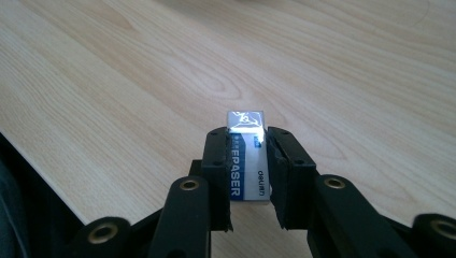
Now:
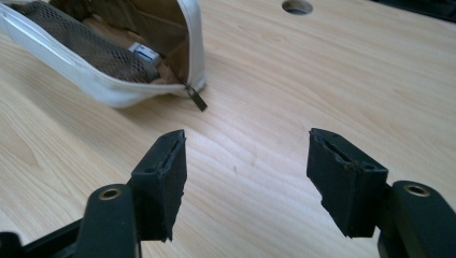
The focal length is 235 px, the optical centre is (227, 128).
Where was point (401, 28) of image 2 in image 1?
out of view
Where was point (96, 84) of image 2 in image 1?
out of view
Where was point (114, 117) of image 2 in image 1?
out of view
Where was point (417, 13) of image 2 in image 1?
out of view
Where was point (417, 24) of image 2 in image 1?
out of view
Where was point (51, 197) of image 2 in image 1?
[153, 55]
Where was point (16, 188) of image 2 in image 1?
[116, 47]
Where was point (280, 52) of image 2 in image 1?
out of view
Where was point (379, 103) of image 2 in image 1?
out of view
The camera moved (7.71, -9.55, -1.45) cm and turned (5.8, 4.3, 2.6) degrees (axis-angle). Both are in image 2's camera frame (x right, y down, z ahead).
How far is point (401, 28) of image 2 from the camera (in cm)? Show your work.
In image 1: out of view, so can't triangulate
Estimated depth: about 34.6 cm
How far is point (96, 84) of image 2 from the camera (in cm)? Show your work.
In image 1: out of view, so can't triangulate
Estimated depth: about 18.8 cm
